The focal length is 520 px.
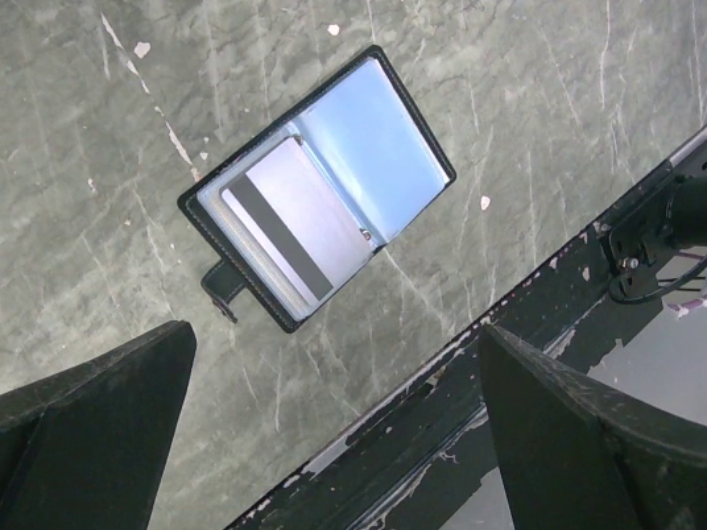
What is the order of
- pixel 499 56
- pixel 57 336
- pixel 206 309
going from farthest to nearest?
pixel 499 56, pixel 206 309, pixel 57 336

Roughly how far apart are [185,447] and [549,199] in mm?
320

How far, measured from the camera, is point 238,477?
0.311 m

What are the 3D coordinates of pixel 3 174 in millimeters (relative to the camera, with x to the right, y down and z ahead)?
(-165, -42, 241)

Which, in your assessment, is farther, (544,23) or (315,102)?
(544,23)

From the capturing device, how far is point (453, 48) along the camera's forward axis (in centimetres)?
35.5

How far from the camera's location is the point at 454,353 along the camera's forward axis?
37.9 centimetres

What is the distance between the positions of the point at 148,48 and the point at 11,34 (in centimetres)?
6.0

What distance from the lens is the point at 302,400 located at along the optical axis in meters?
0.326

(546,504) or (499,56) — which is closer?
(546,504)

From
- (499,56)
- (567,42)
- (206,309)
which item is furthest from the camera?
(567,42)

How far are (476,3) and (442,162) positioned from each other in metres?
0.118

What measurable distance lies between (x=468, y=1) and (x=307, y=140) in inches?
6.41

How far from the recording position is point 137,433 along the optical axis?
113 millimetres

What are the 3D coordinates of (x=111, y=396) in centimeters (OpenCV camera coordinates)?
(-4.7, 2.6, 10.0)

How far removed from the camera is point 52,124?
0.817 feet

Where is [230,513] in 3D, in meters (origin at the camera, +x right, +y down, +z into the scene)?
(-0.075, 0.151, 0.310)

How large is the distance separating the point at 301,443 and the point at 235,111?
8.12 inches

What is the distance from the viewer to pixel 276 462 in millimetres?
321

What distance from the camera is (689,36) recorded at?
1.574 ft

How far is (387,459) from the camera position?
0.359m

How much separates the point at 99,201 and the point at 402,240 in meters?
0.186

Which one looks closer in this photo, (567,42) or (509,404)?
(509,404)
